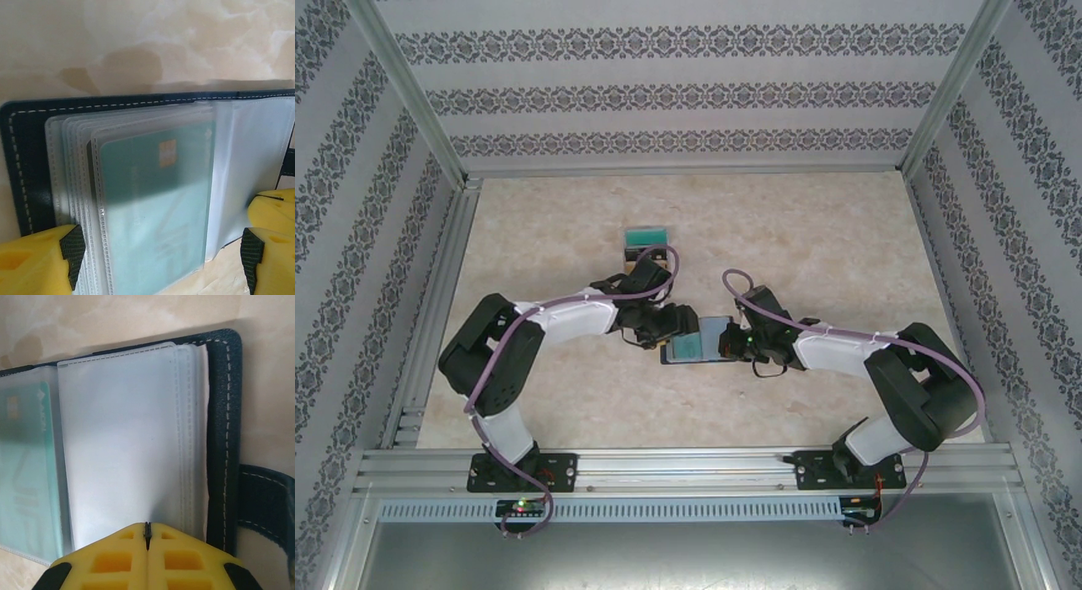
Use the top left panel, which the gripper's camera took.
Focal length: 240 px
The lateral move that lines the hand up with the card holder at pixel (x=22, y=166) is 2 in to the left.
